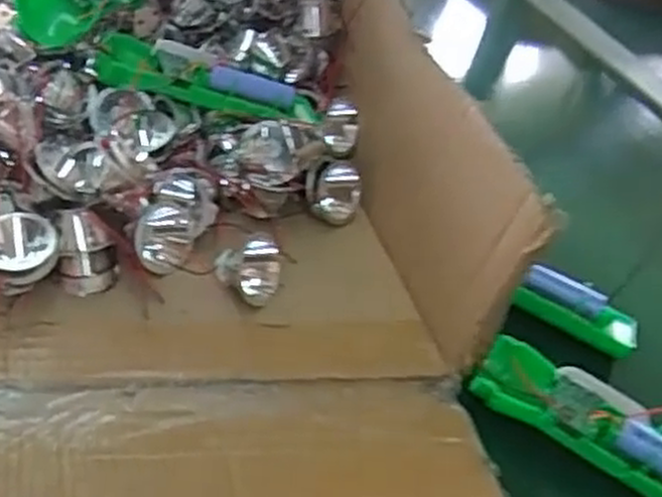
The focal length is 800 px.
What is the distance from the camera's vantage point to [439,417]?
1.520ft

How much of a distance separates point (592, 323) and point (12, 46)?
1.330 ft

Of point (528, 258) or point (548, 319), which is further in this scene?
point (548, 319)

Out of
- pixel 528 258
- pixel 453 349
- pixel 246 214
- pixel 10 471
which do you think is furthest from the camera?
pixel 246 214

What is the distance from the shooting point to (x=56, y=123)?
479 mm

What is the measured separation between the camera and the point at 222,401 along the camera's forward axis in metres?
0.433

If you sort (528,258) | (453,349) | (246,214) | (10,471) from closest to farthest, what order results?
(10,471) → (528,258) → (453,349) → (246,214)

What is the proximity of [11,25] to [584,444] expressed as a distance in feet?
1.333

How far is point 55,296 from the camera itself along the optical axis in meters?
0.445

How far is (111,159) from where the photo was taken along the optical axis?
0.443 metres

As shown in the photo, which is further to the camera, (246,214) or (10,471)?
(246,214)

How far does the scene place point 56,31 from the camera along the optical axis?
18.78 inches

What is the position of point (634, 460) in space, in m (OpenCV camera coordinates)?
(0.150, 0.106, 0.467)

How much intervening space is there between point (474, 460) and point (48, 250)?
0.251 meters

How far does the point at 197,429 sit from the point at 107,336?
72mm

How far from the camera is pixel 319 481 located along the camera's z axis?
0.416 metres

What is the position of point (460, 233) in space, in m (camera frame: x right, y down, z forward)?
(0.070, -0.010, 0.476)

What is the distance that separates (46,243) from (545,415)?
284 millimetres

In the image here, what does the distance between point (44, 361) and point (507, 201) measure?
0.839 ft

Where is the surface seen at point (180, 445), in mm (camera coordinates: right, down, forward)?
(-77, 99, 409)

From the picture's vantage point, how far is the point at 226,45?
0.581 m

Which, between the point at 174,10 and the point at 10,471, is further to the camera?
the point at 174,10

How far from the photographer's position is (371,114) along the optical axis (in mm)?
575
